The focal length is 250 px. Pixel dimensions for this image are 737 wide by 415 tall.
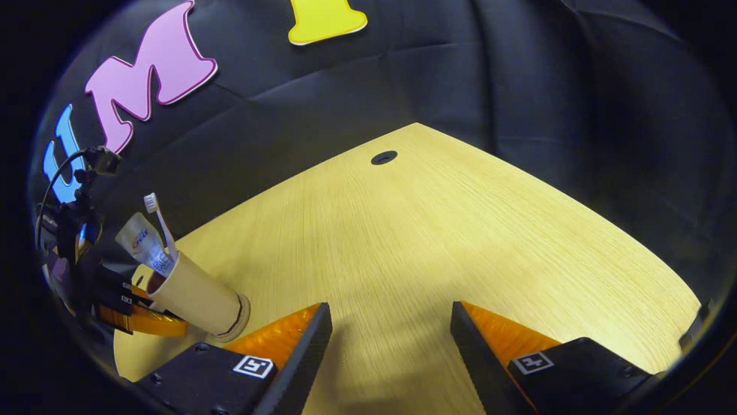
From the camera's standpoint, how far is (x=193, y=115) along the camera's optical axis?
1.196 ft

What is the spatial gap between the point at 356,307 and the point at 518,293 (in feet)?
0.46

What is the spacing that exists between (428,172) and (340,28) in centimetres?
37.8

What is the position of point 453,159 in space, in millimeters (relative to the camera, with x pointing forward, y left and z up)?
(351, -131, 84)

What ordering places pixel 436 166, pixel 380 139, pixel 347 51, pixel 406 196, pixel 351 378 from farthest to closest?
pixel 380 139
pixel 347 51
pixel 436 166
pixel 406 196
pixel 351 378

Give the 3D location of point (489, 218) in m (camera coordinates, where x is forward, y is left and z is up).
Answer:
(0.230, -0.127, -0.014)

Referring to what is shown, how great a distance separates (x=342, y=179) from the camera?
0.42 metres

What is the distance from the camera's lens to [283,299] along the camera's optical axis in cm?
23.7

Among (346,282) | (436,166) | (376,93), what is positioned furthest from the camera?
(376,93)

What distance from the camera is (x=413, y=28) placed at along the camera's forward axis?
15.03 inches

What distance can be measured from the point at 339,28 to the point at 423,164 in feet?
1.19

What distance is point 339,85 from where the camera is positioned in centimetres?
43.8

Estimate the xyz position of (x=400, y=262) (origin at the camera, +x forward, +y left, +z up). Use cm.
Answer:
(22.9, -3.1, -6.1)

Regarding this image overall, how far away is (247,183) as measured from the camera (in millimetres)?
513

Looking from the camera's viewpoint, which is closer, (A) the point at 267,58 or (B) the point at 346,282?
(B) the point at 346,282

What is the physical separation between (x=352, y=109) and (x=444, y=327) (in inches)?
19.01

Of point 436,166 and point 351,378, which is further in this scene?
point 436,166

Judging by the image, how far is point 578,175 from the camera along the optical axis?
0.37 metres

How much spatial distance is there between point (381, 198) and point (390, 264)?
0.13 meters

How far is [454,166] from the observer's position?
33.2cm

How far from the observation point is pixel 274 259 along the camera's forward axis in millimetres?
300

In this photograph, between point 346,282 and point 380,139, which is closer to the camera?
point 346,282

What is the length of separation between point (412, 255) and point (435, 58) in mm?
494
